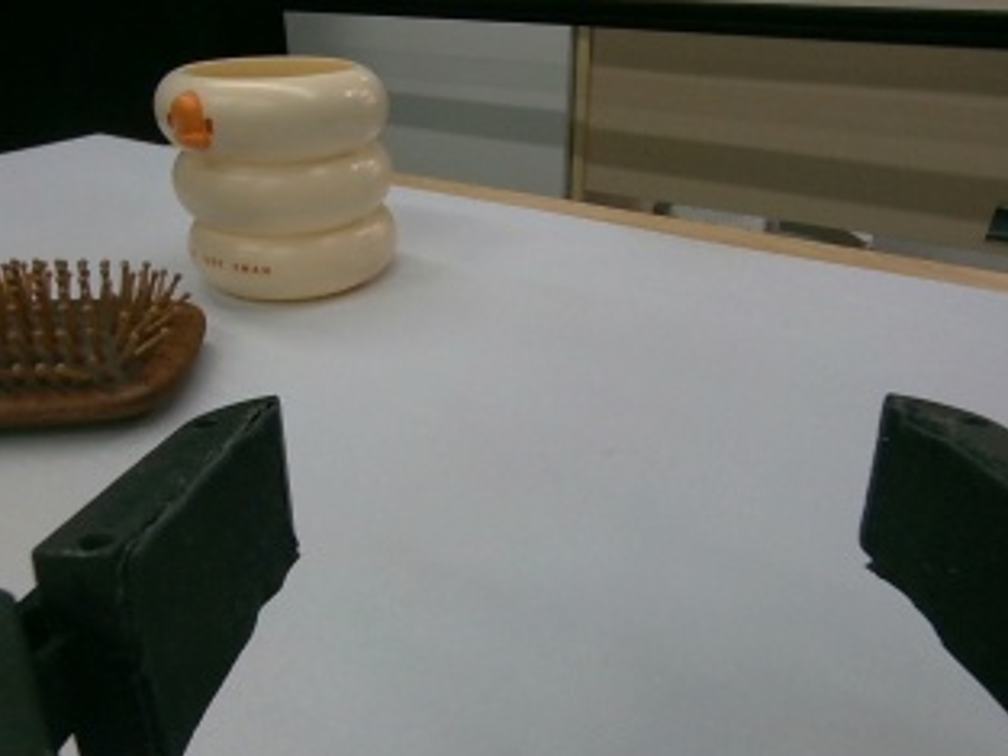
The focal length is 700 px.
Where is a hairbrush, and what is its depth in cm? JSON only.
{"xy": [4, 345], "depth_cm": 24.8}
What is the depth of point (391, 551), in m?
0.195
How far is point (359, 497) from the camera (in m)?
0.214
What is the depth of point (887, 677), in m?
0.161
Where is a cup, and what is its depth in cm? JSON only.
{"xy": [285, 178], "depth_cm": 30.3}
